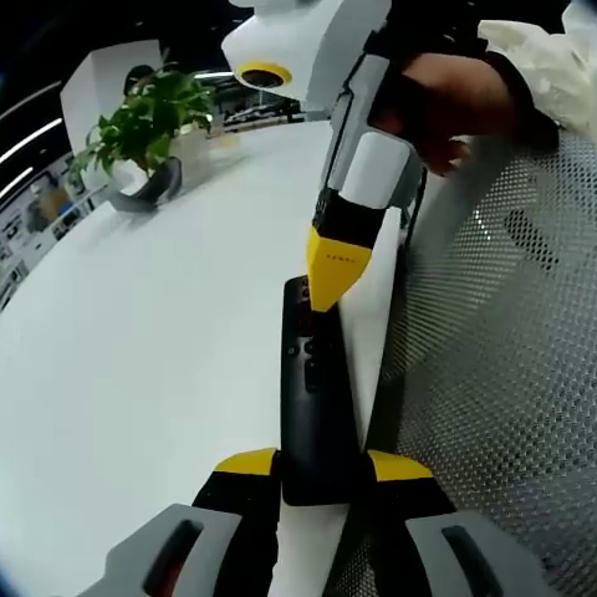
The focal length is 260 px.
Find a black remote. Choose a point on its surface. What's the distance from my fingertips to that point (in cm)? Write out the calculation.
Where the fingertips would meet: pixel (321, 420), depth: about 12.4 cm
Black remote: pixel (319, 457), depth: about 9.8 cm
Forward = object depth - fingertip depth = 9.8 - 12.4 = -2.6 cm
Right of the fingertips: about 0.0 cm
Down from the fingertips: about 0.6 cm
Total distance = sqrt(forward^2 + right^2 + down^2) = sqrt((-2.6)^2 + 0.0^2 + 0.6^2) = 2.7 cm
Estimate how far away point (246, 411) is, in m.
0.140
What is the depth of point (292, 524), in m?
0.097
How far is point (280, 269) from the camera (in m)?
0.222
